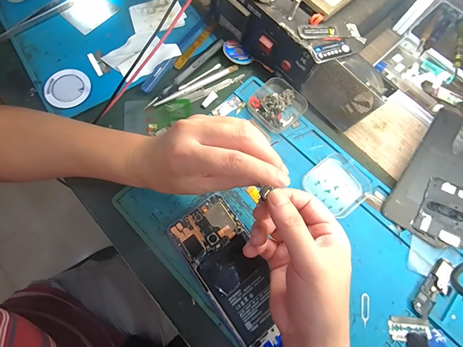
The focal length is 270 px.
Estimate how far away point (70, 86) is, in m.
0.356
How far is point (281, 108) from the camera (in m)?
0.343
